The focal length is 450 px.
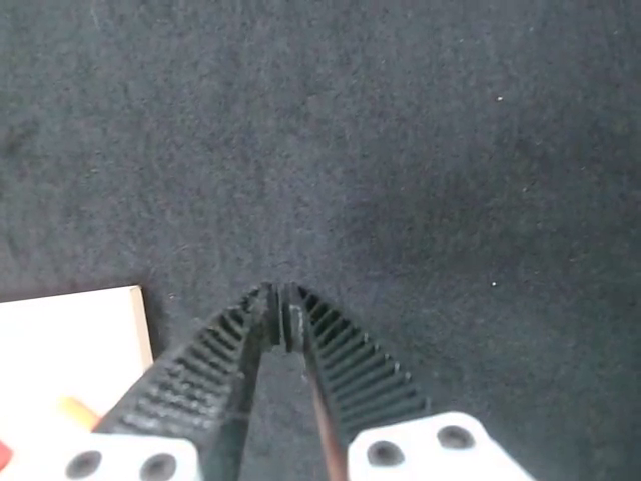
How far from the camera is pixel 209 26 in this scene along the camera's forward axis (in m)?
0.161

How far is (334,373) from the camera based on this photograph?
0.093 metres

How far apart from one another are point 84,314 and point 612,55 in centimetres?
20.4

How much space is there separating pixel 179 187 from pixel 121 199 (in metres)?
0.022

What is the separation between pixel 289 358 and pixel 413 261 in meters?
0.056

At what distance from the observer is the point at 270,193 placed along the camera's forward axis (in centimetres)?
16.2

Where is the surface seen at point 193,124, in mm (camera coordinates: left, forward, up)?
(43, 163, 39)

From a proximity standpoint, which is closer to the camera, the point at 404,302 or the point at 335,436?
the point at 335,436

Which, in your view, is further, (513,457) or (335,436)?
(513,457)

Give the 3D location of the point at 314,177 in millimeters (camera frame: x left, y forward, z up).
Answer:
(0, 161, 20)

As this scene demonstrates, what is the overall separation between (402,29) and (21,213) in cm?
15.3

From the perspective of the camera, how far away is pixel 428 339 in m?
0.160

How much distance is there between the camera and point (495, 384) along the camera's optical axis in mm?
159

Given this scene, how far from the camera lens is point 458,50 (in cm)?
15.4

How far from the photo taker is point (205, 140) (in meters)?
0.163

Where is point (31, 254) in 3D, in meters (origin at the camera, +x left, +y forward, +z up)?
(0.106, 0.171, -0.008)

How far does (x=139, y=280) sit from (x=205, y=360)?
8.5 cm

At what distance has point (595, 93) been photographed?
5.95 inches

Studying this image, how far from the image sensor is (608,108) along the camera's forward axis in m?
0.151

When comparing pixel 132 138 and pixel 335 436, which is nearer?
pixel 335 436

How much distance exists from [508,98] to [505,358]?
0.089 metres
